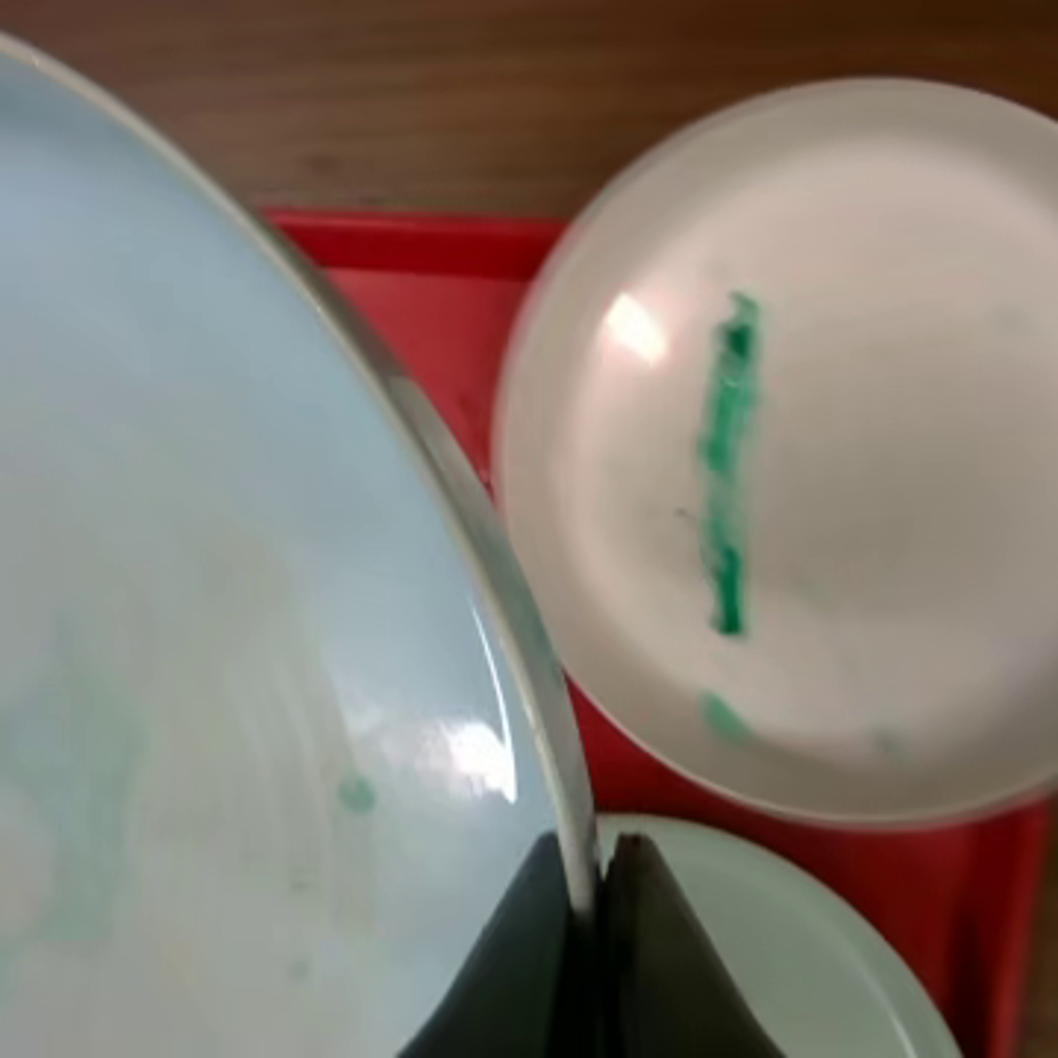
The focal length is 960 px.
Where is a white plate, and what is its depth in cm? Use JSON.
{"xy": [977, 498], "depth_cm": 25.2}
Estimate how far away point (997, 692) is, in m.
0.25
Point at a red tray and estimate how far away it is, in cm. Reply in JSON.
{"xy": [436, 274], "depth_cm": 30.4}
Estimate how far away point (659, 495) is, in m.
0.28
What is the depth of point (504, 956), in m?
0.07
